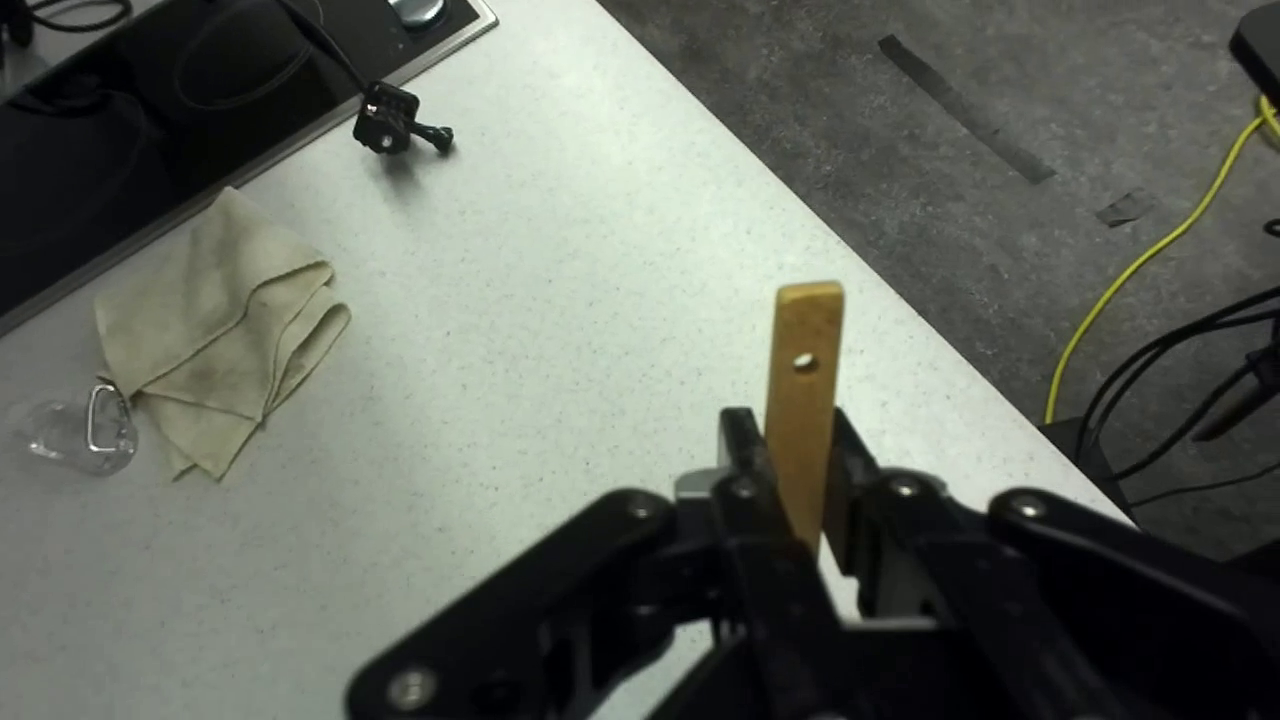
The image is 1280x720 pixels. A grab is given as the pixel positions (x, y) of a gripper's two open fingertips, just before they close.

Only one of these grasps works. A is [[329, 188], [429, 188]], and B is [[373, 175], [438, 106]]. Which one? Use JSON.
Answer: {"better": "B", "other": "misses"}

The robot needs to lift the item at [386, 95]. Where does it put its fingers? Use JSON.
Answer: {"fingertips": [[368, 183], [428, 95]]}

